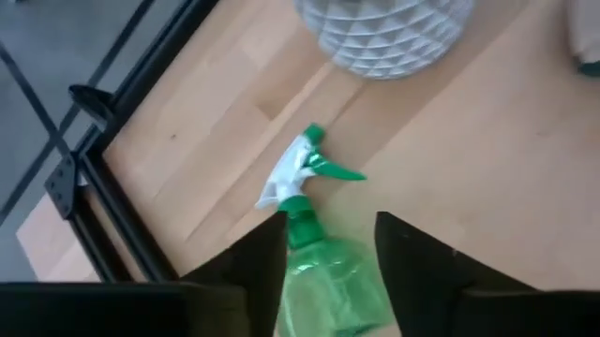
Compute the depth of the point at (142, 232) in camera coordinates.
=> It's roughly 34.1 cm from the lens.
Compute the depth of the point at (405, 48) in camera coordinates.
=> It's roughly 19.9 cm from the lens.
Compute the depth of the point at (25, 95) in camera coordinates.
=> It's roughly 187.2 cm from the lens.
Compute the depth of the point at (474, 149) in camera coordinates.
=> It's roughly 23.7 cm from the lens.
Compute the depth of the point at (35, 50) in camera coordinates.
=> It's roughly 186.6 cm from the lens.
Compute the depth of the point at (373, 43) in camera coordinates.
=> It's roughly 18.8 cm from the lens.
